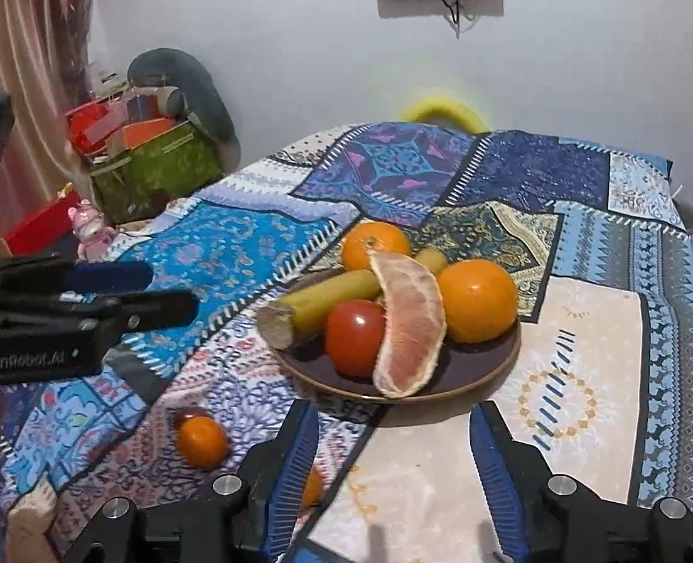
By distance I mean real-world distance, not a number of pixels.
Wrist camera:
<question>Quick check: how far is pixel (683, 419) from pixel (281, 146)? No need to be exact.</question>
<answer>1.60 meters</answer>
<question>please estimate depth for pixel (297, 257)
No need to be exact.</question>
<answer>0.42 meters</answer>
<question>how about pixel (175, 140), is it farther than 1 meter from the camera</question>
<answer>yes</answer>
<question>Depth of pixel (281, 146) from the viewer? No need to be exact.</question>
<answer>1.54 meters</answer>
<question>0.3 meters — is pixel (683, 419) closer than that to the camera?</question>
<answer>yes</answer>
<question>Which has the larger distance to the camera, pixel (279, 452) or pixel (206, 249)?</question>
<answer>pixel (206, 249)</answer>
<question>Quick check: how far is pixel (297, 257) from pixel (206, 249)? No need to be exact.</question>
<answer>0.11 meters</answer>
